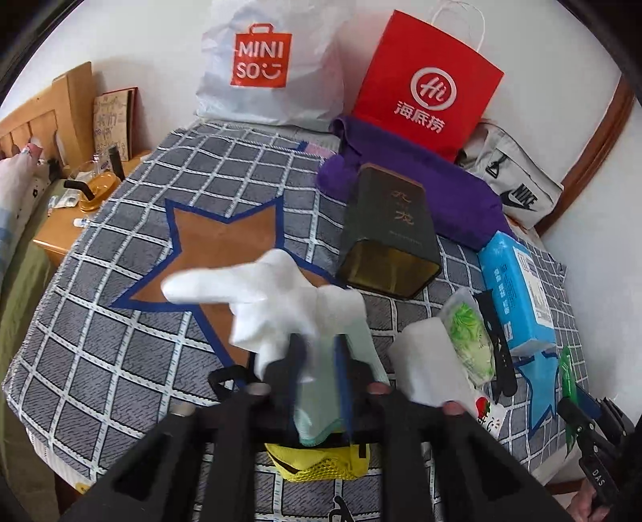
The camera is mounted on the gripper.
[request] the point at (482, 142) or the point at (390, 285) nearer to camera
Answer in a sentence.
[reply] Comparing how far the point at (482, 142) and the point at (390, 285) are from the camera, the nearer is the point at (390, 285).
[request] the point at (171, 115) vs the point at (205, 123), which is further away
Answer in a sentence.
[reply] Depth comparison of the point at (171, 115) and the point at (205, 123): the farther is the point at (171, 115).
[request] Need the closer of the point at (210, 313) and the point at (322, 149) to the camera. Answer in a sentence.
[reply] Between the point at (210, 313) and the point at (322, 149), the lens is nearest to the point at (210, 313).
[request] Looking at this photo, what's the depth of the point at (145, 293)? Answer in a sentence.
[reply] The distance from the camera to the point at (145, 293) comes out to 16.3 cm.
